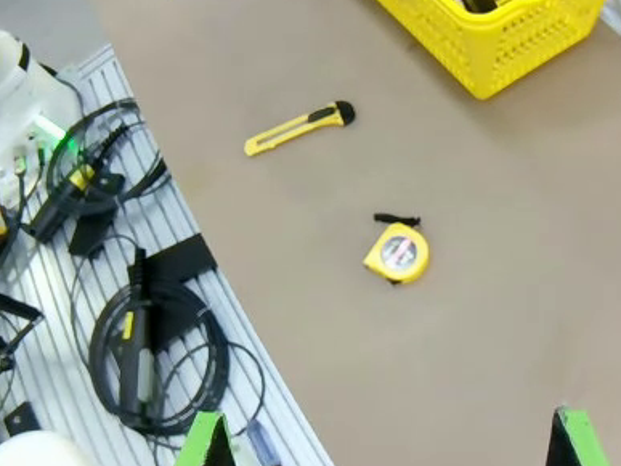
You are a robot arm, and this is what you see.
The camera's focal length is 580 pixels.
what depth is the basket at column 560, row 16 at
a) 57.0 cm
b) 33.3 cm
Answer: a)
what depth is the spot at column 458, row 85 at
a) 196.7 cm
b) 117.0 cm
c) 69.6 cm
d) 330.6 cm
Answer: c)
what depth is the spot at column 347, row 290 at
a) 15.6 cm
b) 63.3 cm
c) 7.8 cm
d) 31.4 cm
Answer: b)
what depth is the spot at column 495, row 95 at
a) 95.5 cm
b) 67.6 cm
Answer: b)
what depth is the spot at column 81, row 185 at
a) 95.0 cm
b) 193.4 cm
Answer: a)
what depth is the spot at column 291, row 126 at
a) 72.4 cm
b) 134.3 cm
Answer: a)
